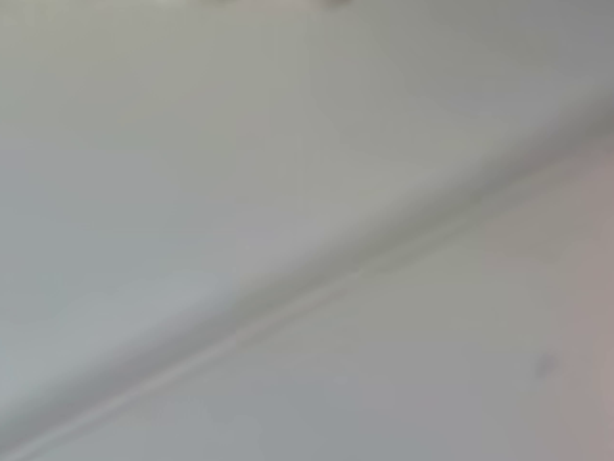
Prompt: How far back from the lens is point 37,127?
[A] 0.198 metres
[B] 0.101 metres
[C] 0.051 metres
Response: [A] 0.198 metres

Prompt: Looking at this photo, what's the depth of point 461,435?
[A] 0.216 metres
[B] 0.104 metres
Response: [A] 0.216 metres

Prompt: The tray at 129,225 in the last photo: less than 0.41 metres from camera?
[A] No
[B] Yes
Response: [B] Yes

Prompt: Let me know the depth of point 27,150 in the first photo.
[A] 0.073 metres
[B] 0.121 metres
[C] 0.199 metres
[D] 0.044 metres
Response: [C] 0.199 metres

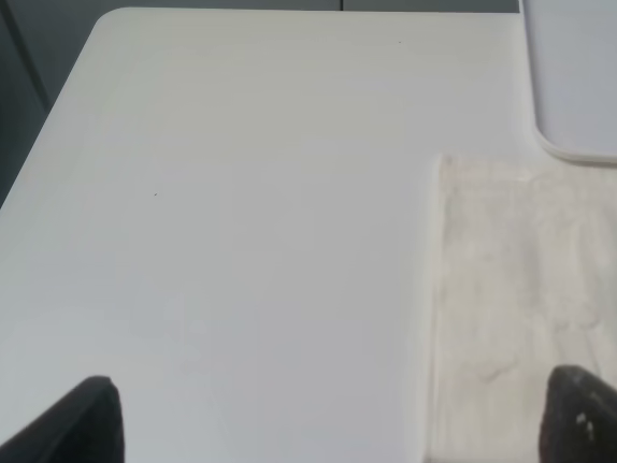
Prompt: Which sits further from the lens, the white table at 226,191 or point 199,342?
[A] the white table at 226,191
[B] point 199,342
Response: [A] the white table at 226,191

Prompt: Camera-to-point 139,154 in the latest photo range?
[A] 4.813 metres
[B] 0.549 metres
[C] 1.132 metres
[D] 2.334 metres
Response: [B] 0.549 metres

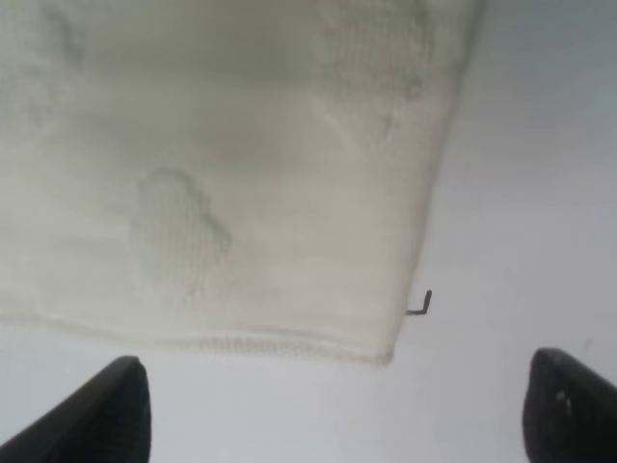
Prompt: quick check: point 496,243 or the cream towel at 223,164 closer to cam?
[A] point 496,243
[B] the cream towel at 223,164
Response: [B] the cream towel at 223,164

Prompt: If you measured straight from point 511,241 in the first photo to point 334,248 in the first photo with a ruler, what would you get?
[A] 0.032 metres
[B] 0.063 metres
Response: [A] 0.032 metres

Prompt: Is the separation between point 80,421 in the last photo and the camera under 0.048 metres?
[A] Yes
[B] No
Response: [B] No

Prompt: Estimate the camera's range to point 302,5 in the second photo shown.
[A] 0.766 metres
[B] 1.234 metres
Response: [A] 0.766 metres

